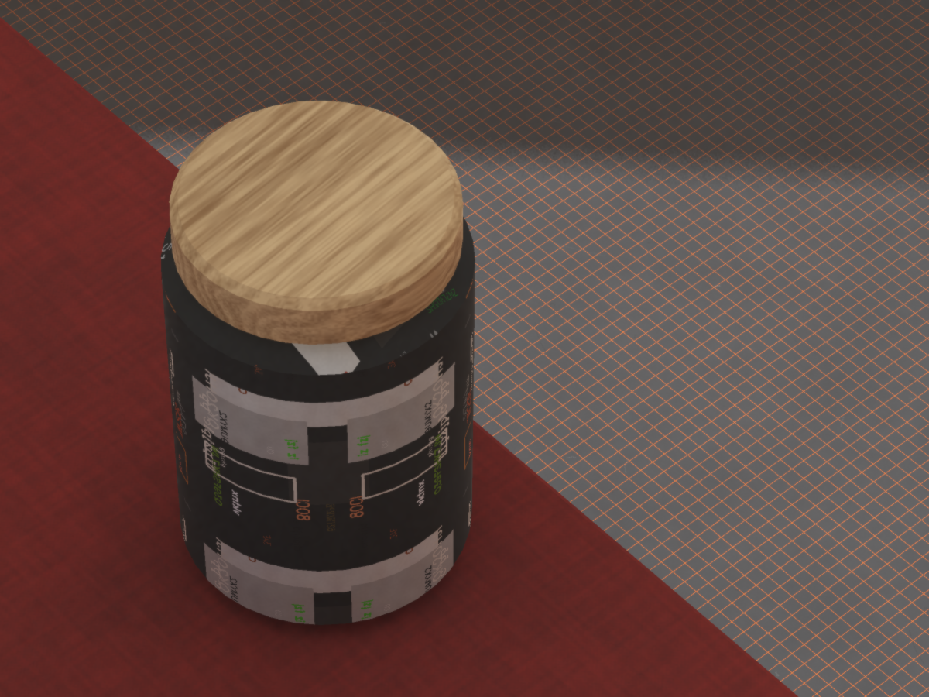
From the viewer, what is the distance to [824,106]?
206.5 centimetres

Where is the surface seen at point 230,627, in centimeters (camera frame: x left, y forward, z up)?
(5.7, 90.4, -6.8)

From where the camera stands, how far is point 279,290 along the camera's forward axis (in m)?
0.820

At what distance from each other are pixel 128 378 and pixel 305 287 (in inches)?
5.82

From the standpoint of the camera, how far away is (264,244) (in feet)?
2.722

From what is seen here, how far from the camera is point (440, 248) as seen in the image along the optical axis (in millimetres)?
830

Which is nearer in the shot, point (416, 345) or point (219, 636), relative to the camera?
point (416, 345)

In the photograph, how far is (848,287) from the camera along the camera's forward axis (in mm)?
1973

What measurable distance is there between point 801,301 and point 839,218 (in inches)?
2.60

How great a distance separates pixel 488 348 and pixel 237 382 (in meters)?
1.104

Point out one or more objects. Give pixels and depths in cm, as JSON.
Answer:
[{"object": "jar", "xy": [320, 361], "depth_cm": 83.0}]

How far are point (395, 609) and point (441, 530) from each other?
0.023 meters

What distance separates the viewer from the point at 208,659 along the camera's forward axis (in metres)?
0.897

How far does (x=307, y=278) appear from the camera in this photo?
0.823 m

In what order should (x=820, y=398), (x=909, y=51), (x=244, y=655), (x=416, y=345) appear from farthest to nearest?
(x=909, y=51) > (x=820, y=398) > (x=244, y=655) > (x=416, y=345)

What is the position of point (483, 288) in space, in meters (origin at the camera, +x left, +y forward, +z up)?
(-0.010, 1.970, 0.032)

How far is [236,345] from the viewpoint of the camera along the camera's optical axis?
833 millimetres

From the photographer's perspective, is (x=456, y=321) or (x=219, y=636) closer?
(x=456, y=321)
